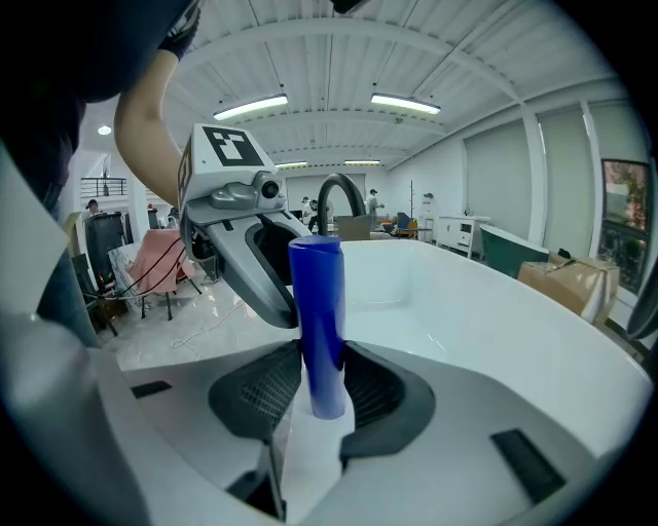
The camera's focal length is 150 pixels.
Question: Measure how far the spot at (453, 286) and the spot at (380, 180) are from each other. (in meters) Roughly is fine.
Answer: 5.4

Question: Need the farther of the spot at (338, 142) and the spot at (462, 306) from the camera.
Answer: spot at (338, 142)

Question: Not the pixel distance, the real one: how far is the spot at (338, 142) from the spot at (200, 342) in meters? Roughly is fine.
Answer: 5.0

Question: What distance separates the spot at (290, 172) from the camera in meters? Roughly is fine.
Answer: 4.8

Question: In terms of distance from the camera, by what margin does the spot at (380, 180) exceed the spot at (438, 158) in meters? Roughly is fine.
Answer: 2.0

